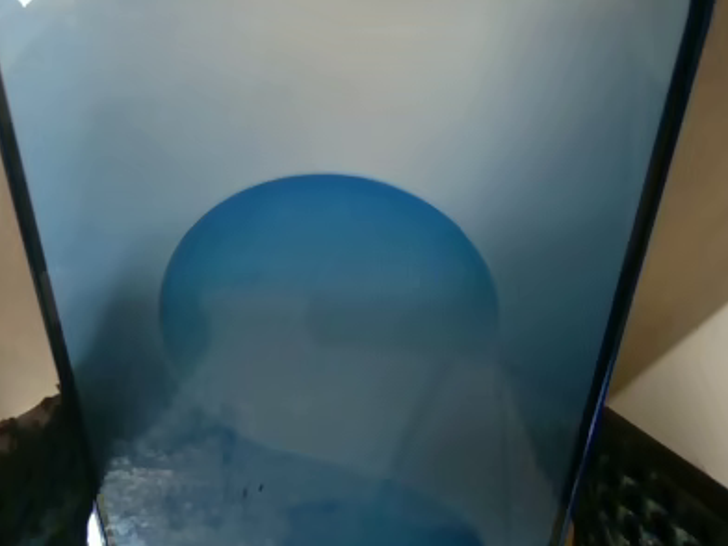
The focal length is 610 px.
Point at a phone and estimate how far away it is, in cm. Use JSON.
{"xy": [338, 97], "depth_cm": 6.9}
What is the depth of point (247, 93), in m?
0.069
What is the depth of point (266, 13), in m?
0.065
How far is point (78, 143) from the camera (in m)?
0.071
